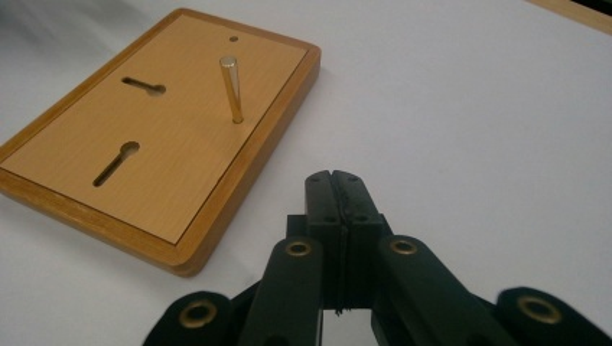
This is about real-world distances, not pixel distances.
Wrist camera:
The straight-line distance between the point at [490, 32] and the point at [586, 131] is 12.0 cm.
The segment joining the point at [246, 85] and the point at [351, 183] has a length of 12.4 cm.
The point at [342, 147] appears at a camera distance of 19.7 cm.
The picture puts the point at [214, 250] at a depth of 15.5 cm.
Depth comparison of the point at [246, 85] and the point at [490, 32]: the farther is the point at [490, 32].
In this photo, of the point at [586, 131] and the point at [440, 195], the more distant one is the point at [586, 131].
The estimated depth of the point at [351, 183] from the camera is 10.4 cm.
